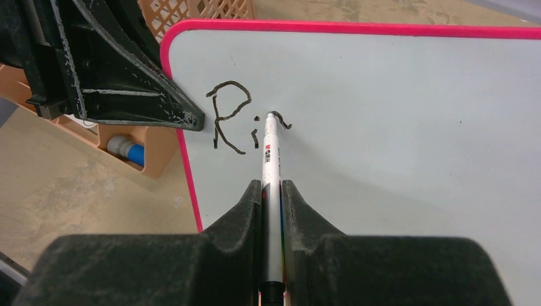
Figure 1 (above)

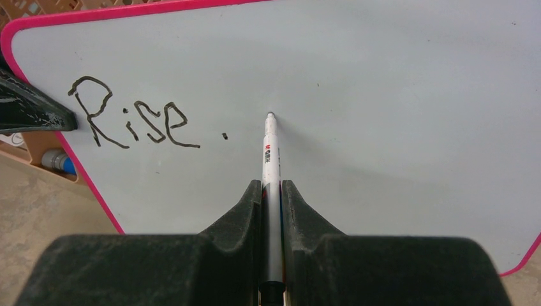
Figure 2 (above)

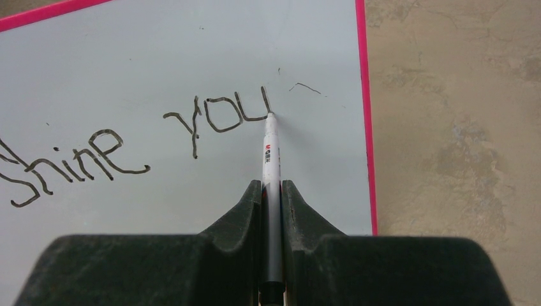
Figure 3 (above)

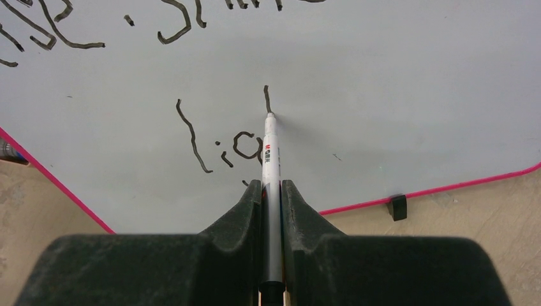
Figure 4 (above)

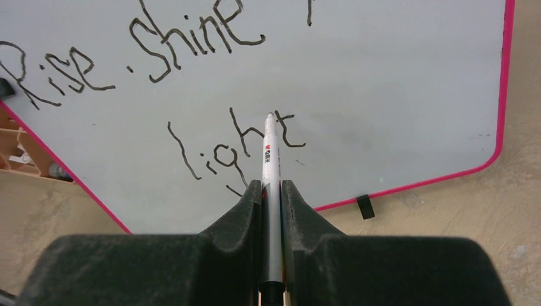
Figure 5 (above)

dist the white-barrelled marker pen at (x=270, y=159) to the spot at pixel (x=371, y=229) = 20.6 cm
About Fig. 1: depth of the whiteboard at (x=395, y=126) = 19.3 cm
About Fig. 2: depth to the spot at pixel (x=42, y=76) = 18.8 cm
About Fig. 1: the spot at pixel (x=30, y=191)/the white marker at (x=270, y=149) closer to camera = the white marker at (x=270, y=149)
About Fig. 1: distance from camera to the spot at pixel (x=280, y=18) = 48.7 cm
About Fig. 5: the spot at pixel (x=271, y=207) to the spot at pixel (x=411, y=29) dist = 17.8 cm
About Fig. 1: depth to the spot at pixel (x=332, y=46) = 16.9 cm
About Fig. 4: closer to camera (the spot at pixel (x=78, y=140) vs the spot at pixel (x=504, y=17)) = the spot at pixel (x=504, y=17)
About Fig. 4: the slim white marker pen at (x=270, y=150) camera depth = 16.2 cm
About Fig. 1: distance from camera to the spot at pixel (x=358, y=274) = 3.1 cm
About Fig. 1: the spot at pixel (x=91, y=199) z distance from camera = 40.9 cm
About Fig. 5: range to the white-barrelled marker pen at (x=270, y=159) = 15.6 cm
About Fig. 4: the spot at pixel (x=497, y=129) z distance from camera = 20.6 cm
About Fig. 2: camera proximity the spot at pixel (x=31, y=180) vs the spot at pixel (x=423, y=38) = the spot at pixel (x=423, y=38)
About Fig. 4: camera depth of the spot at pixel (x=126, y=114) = 18.9 cm
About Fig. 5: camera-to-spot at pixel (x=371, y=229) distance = 31.1 cm
